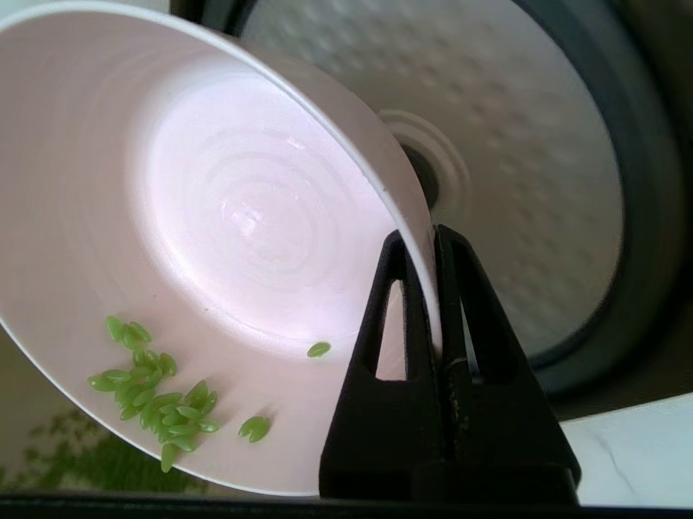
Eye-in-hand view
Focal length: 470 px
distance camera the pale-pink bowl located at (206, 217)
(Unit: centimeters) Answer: It's roughly 16cm from the lens.
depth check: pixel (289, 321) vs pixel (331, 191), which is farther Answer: Pixel (289, 321) is the more distant one.
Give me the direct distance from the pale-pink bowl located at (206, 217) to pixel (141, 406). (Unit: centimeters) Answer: Around 6cm, point to point.
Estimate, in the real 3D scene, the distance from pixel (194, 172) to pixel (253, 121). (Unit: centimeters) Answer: I'd say 3cm.
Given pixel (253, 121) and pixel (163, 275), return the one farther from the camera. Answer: Pixel (163, 275) is further away.
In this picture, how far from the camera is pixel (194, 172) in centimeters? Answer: Close to 15cm.
